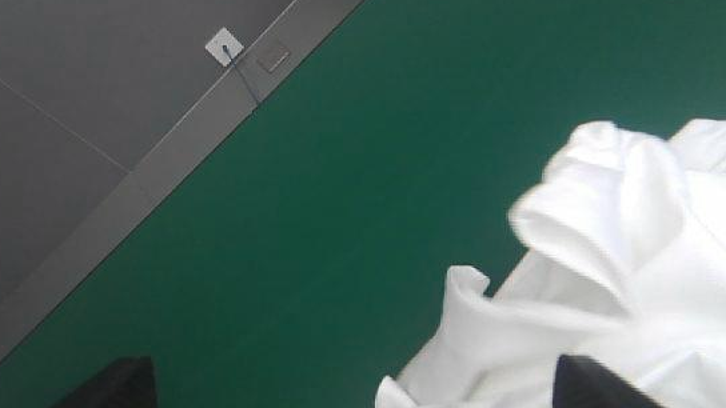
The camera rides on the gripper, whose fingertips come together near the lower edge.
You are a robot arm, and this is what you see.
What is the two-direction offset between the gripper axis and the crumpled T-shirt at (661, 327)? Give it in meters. right by 0.119 meters and down by 0.050 meters
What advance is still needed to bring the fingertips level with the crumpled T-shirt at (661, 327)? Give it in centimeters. 11.9 centimeters
